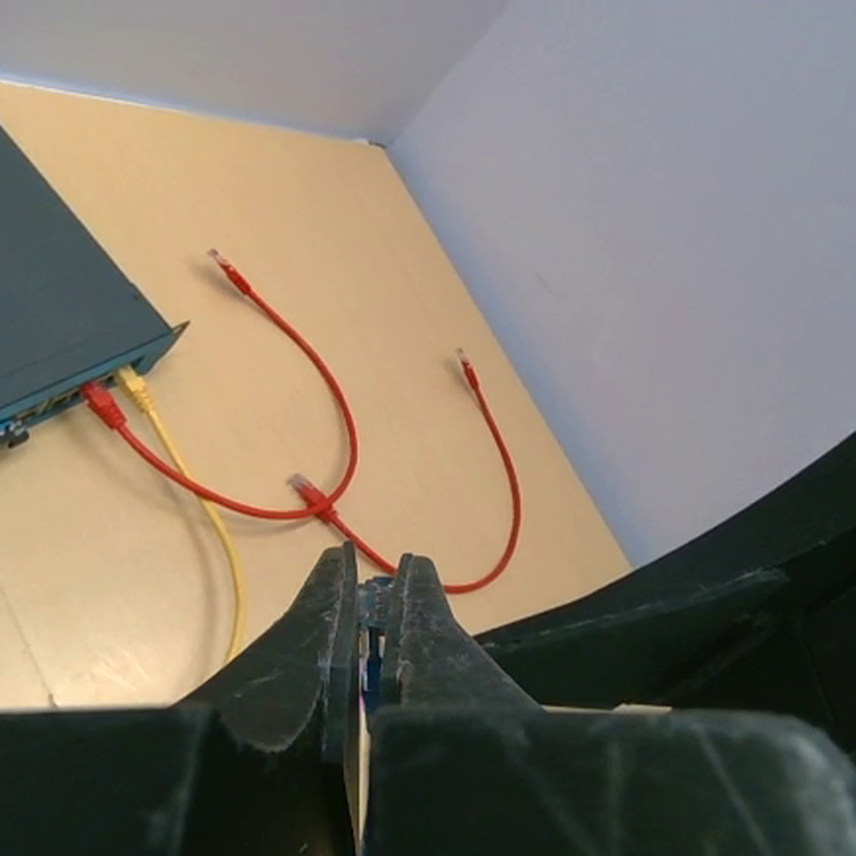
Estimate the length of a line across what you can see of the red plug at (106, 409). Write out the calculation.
Real size: about 3.3 cm
Edge pixels: (89, 384), (120, 429)
Size in the image = sqrt((120 - 89)^2 + (429 - 384)^2) = 55 px
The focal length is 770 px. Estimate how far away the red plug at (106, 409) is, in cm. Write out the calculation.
Depth = focal length * real size / size in the image = 770 * 3.3 / 55 = 46.2 cm
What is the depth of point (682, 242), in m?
0.741
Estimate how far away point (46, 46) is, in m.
0.563
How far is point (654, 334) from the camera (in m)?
0.775
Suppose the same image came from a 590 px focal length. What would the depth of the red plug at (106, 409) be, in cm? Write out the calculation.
Depth = focal length * real size / size in the image = 590 * 3.3 / 55 = 35.4 cm
